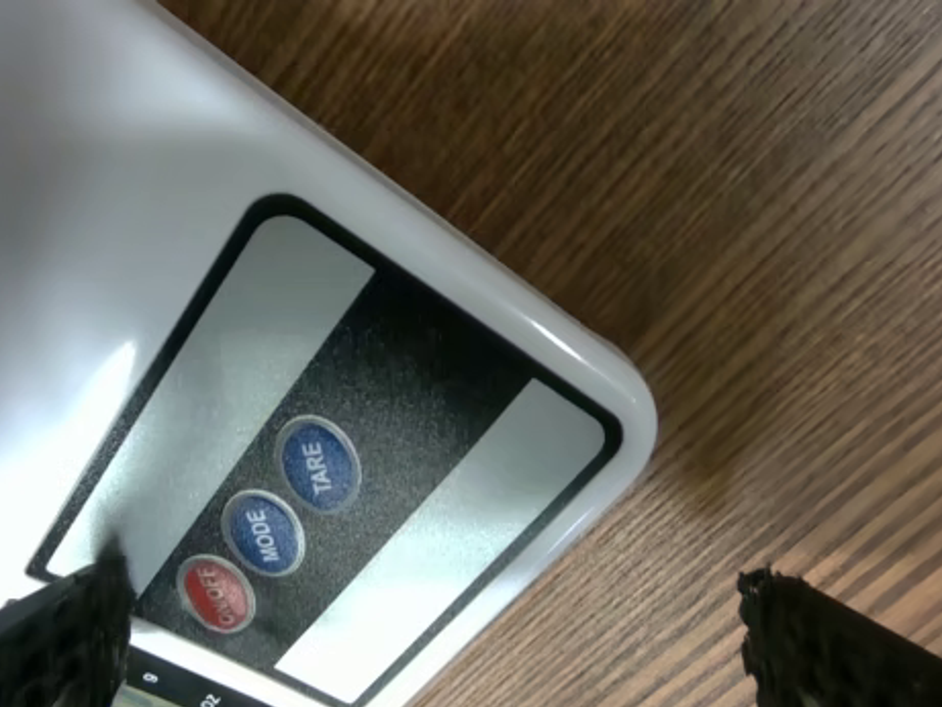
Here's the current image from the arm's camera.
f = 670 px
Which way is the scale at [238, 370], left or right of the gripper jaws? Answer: I'd say left.
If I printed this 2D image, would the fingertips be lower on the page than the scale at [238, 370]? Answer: Yes.
